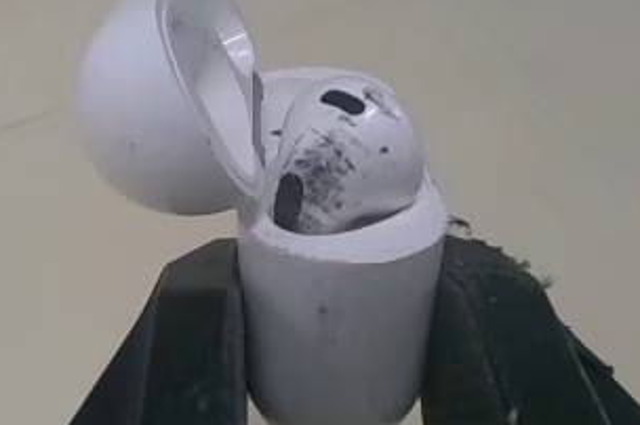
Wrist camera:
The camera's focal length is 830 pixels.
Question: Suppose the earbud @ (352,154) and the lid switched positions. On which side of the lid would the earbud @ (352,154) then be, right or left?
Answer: left

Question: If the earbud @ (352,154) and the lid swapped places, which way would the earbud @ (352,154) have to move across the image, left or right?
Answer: left

